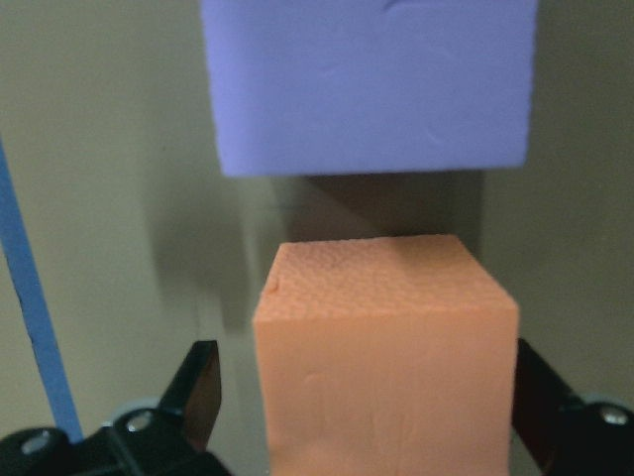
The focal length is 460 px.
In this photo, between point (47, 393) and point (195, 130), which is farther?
point (47, 393)

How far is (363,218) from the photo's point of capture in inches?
6.17

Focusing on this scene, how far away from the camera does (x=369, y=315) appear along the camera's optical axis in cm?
10.4

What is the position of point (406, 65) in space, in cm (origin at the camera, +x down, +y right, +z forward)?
(-3.1, 1.5, 8.5)

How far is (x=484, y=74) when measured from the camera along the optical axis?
0.279 ft

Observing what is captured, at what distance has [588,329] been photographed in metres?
0.166

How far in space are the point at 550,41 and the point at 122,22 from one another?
0.427 feet

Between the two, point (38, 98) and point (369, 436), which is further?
point (38, 98)

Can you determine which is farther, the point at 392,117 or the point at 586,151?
the point at 586,151

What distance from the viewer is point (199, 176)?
15.4 cm

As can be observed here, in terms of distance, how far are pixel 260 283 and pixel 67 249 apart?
0.068 metres

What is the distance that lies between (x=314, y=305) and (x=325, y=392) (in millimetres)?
21

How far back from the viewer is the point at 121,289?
0.544ft

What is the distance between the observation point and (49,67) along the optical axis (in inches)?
5.72

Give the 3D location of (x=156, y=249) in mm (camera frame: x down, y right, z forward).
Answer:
(4, -59, 161)

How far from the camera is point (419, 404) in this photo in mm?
110

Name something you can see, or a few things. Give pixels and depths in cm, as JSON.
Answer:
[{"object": "orange block", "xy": [385, 338], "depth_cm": 10.5}, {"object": "purple block", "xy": [371, 85], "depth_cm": 8.6}]

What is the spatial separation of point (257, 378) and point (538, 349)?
0.104 meters
